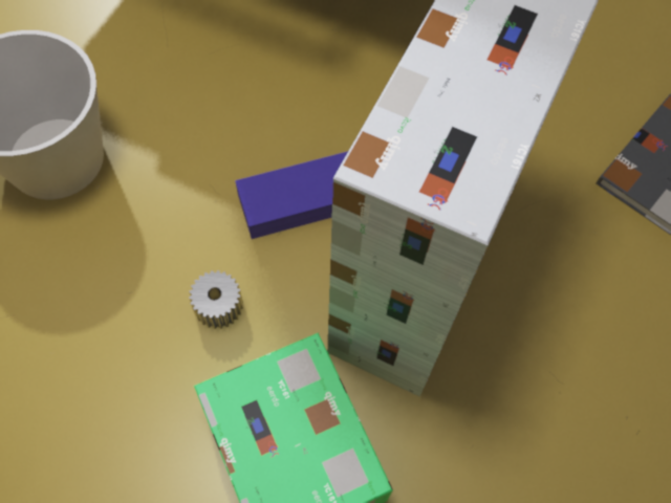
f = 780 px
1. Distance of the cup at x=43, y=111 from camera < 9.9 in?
no
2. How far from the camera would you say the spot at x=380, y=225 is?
12 in
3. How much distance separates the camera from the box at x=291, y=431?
16 in
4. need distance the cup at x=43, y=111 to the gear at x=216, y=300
7 in
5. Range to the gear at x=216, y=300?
18 in
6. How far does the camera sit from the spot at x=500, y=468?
18 in
